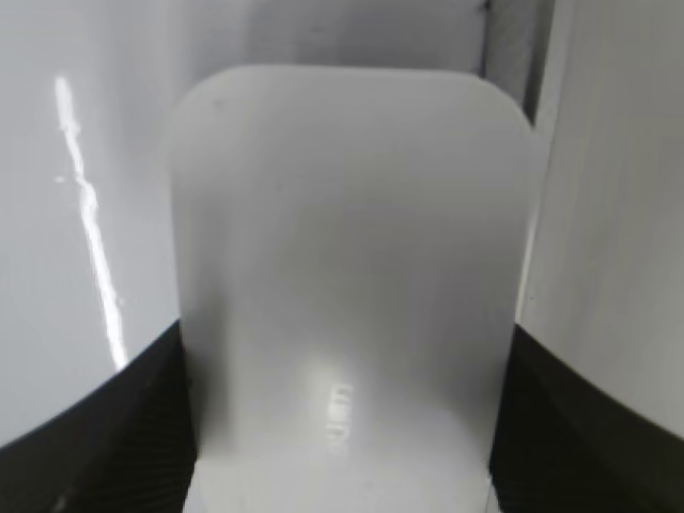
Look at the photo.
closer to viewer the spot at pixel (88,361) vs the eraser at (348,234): The eraser at (348,234).
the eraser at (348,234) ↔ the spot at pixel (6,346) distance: 6 inches.
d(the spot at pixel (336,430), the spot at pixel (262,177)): 2 inches.
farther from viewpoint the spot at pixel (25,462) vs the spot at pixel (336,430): The spot at pixel (336,430).
